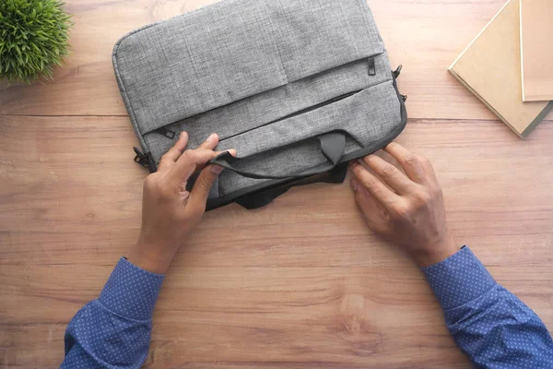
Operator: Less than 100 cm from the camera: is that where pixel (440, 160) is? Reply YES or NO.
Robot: YES
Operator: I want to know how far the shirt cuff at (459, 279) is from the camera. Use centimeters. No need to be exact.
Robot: 80
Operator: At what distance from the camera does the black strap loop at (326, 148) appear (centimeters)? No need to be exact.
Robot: 78
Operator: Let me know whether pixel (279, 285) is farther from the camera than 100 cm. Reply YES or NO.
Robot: NO
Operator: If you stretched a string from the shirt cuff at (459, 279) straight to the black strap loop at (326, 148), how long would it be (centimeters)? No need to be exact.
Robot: 26
